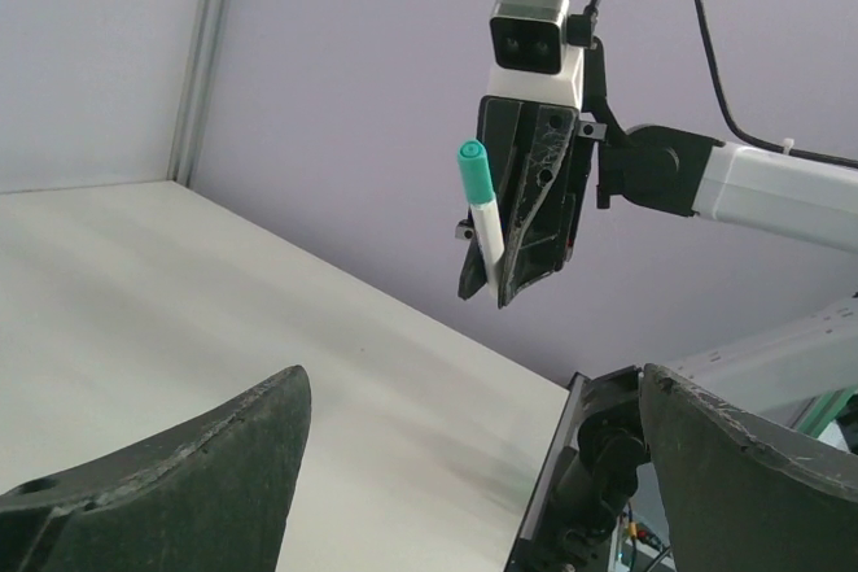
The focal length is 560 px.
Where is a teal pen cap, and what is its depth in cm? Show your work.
Location: (472, 152)
Opposite edges: (468, 140), (481, 202)
Span in the image = √((481 − 468)² + (202 − 140)²) = 63 px
Actual span ≈ 2.8 cm
Depth = focal length × actual span ÷ span in the image = 560 × 2.8 ÷ 63 = 24.9 cm
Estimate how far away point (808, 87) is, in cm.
65.0
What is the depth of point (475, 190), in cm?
24.4
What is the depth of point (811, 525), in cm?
7.3
